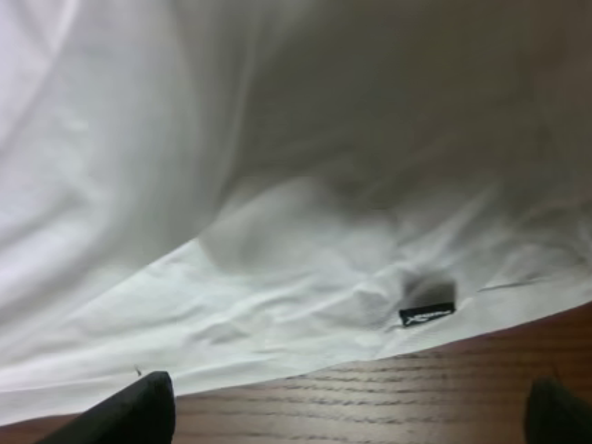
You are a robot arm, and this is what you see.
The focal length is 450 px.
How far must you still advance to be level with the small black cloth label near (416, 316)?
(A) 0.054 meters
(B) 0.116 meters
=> A
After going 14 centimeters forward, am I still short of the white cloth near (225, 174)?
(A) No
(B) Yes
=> A
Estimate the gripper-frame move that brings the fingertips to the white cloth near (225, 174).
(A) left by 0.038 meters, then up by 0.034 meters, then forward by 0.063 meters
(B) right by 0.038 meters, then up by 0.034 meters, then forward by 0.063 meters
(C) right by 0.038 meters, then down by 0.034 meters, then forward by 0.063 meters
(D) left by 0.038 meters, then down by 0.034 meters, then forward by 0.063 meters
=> A
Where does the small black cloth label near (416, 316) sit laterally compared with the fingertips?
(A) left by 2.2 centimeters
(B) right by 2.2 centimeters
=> B
